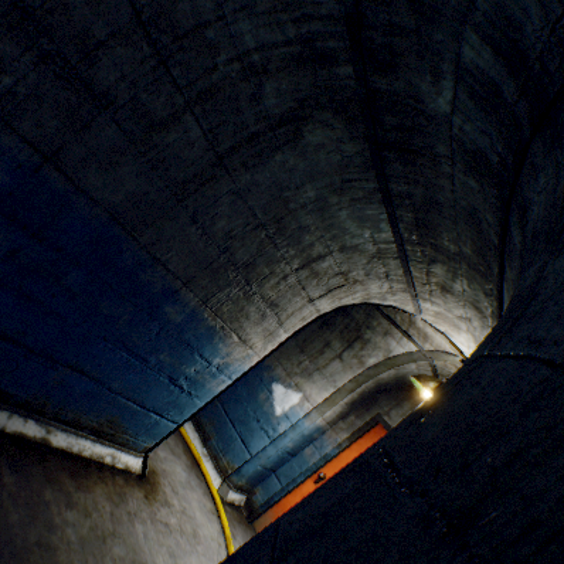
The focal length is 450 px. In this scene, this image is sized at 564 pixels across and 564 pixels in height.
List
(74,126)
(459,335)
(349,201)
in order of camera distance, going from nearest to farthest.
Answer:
(74,126)
(349,201)
(459,335)

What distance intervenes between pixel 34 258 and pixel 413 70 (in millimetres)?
2021

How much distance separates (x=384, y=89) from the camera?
2247 millimetres

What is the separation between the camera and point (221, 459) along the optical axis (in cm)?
573

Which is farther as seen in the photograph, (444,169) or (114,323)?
(114,323)

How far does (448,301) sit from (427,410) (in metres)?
2.75

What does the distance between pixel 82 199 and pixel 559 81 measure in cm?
194

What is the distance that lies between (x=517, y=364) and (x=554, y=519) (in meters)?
0.38

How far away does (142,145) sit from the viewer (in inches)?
87.0

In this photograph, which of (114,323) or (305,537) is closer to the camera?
(305,537)

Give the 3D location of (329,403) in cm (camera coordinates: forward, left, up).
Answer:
(571, -55, -150)

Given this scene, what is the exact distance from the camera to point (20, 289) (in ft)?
7.61

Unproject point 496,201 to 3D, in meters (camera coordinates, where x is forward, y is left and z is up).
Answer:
(2.16, -0.92, 0.35)

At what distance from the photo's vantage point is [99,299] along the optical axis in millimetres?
2711

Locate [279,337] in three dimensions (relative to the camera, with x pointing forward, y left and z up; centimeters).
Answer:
(412, 4, -51)

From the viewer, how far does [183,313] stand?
3.24m

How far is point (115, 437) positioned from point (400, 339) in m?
3.32

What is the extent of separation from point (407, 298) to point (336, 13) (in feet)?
8.66

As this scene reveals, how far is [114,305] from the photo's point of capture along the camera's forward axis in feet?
9.22

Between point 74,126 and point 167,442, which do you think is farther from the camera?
point 167,442

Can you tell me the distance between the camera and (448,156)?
2364mm

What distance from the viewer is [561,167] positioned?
56.6 inches

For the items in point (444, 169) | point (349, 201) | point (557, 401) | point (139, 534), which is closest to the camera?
point (557, 401)
